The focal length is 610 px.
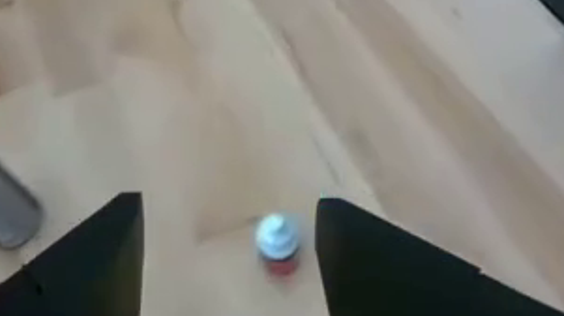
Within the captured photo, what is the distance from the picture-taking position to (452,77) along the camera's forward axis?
342 mm

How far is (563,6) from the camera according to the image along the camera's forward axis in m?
0.35

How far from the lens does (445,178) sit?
31.7 centimetres

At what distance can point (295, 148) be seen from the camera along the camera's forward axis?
1.076 ft

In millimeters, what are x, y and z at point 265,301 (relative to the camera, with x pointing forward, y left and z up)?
(292, 9, -67)

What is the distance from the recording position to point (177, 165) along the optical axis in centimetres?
32.6

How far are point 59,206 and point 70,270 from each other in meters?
0.26

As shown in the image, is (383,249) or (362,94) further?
(362,94)

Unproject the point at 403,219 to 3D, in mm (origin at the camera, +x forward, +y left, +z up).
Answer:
(308, -56, -29)

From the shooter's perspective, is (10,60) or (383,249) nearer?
(383,249)

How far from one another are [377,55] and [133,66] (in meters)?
0.14

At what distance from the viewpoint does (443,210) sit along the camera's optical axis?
12.19 inches

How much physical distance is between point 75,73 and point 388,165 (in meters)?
0.19

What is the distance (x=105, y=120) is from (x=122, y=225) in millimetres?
265

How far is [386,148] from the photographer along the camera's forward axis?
32.6 cm

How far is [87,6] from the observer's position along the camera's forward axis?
1.245 ft

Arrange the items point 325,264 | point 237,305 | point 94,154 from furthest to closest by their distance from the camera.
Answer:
1. point 94,154
2. point 237,305
3. point 325,264

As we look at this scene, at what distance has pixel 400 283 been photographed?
0.261ft

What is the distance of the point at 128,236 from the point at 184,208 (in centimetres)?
22.9

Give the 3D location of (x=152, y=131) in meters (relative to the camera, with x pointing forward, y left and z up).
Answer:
(0.335, 0.073, 0.015)

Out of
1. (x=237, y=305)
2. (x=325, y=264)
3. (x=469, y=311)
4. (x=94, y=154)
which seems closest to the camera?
(x=469, y=311)

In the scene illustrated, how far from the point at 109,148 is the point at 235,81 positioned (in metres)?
0.08
